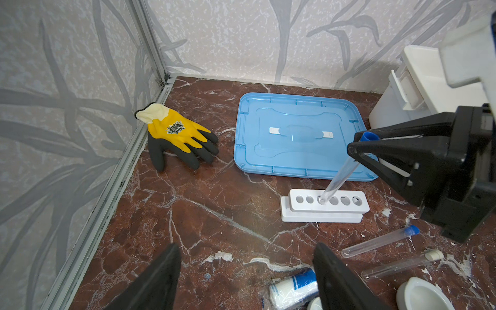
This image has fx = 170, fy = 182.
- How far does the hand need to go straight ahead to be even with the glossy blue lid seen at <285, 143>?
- Depth-wise, along the approach, the glossy blue lid seen at <285, 143> lies in front of the fingers by 13.2in.
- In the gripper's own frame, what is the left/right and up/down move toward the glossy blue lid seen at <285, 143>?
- The sideways and vertical offset from the gripper's axis to the glossy blue lid seen at <285, 143> is 3.9in right and 3.3in down.
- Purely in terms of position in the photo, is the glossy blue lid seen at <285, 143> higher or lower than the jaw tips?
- In the photo, the glossy blue lid seen at <285, 143> appears higher than the jaw tips.
